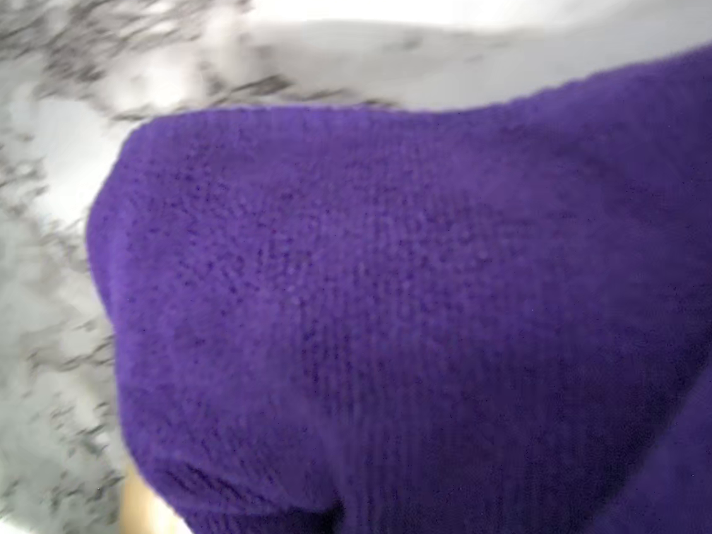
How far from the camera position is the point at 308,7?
4.11 inches

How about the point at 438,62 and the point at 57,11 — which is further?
the point at 57,11

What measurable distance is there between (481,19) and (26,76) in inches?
5.45

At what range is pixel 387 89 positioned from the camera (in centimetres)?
10.0

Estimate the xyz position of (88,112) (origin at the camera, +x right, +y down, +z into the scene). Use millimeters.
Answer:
(-82, -44, 123)

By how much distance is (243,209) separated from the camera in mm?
77

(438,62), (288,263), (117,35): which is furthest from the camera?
(117,35)

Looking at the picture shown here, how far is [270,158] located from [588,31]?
0.07 meters

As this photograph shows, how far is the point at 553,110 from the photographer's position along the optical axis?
0.09 metres

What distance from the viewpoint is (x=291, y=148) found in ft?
0.27

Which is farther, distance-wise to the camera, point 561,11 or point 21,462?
point 21,462

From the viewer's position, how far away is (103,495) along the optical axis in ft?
0.42

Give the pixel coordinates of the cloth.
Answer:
(437, 313)

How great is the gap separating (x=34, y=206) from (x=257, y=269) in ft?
0.35

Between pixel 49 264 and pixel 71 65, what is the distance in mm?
59

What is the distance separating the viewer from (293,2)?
105mm

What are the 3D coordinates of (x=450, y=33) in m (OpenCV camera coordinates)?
(0.020, -0.046, 0.096)

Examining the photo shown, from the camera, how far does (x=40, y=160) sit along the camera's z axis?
129 mm
